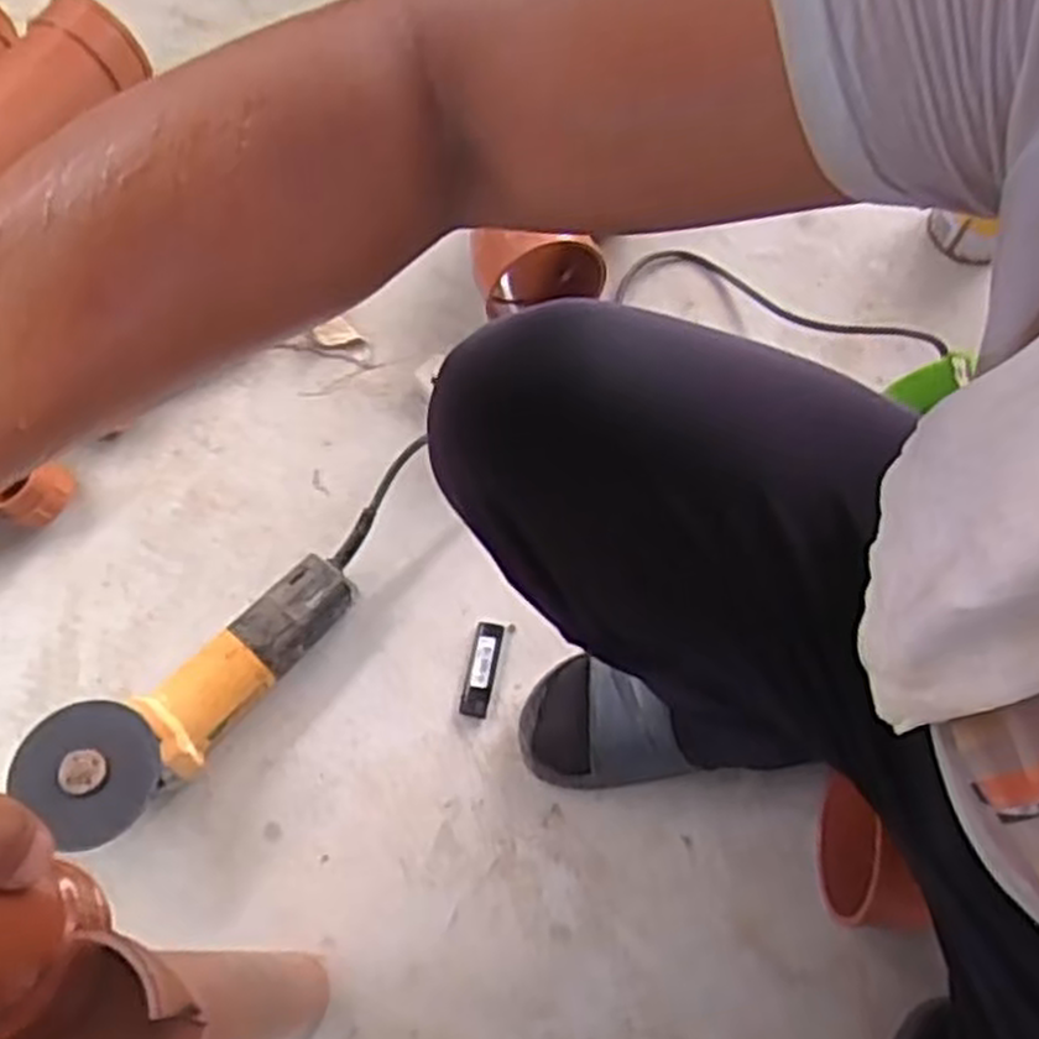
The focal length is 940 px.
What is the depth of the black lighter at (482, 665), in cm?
77.4
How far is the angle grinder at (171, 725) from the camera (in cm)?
71.9
